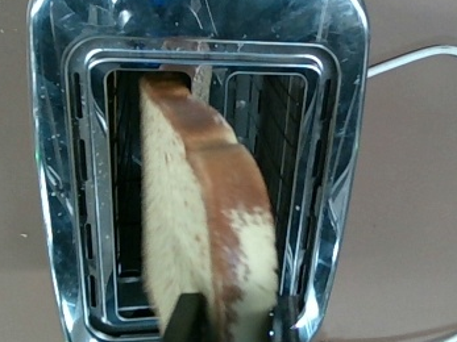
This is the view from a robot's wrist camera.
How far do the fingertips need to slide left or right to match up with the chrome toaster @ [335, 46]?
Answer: Right: 4.0 cm.
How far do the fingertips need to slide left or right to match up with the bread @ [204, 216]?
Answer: Left: 1.0 cm.
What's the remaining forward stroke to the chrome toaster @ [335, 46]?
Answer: 8.0 cm.
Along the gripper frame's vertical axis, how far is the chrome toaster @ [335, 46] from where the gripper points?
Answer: Up: 9.4 cm.
